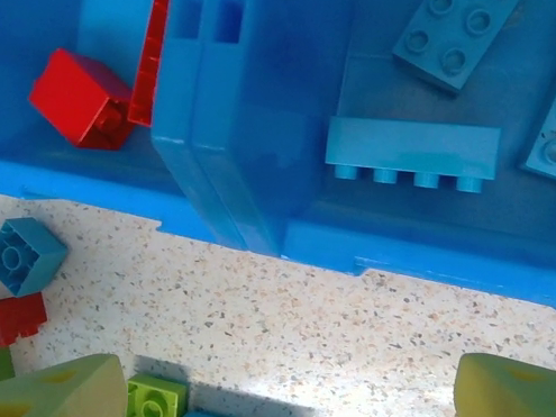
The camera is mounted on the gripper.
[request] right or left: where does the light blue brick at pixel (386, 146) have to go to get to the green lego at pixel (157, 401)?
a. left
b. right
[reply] a. left
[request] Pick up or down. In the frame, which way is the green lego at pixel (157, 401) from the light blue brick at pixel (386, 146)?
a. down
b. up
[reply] a. down
